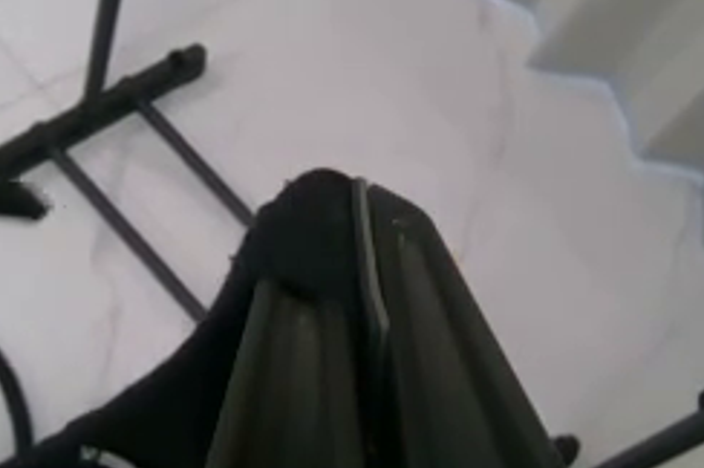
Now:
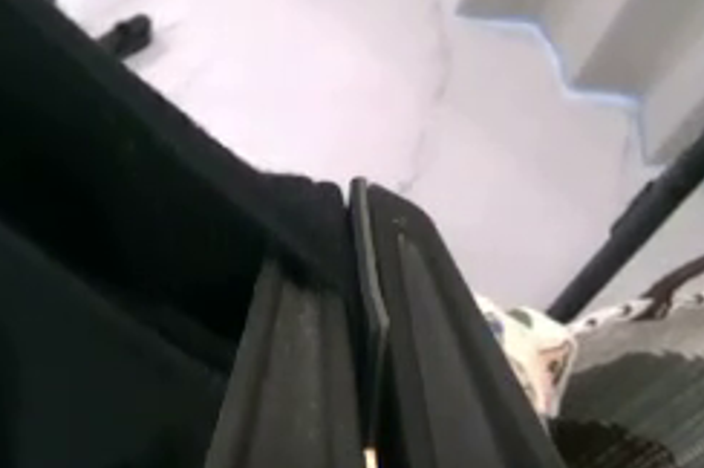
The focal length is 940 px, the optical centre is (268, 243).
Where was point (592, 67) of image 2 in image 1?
[666, 139]
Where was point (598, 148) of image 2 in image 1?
[657, 226]
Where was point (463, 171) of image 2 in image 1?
[516, 243]
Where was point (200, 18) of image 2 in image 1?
[259, 48]
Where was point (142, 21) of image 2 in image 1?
[197, 51]
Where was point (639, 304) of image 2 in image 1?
out of view
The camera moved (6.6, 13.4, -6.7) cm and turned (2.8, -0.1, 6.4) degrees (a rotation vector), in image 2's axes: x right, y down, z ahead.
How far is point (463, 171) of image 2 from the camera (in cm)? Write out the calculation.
Match in image 1: (516, 243)
Lens distortion: small
With the camera's turn undone = (516, 243) rotated by (-2.8, 0.1, -6.4) degrees = (519, 261)
Disparity in y = 261 − 171 = 90 px
Pixels from centre = 261 − 243 = 18 px
Depth = (focal length × move down − pixels from centre × move ahead) / disparity = (940 × 13.4 − 18 × (-6.7)) / 90 = (12596 − (-120.6)) / 90 = 12716.6 / 90 = 141.3 cm
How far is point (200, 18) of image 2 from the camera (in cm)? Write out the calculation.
Match in image 1: (259, 48)
Lens distortion: small
With the camera's turn undone = (259, 48) rotated by (-2.8, 0.1, -6.4) degrees = (242, 97)
Disparity in y = 97 − 18 = 79 px
Pixels from centre = 97 − 243 = -146 px
Depth = (focal length × move down − pixels from centre × move ahead) / disparity = (940 × 13.4 − (-146) × (-6.7)) / 79 = (12596 − 978.2) / 79 = 11617.8 / 79 = 147.1 cm
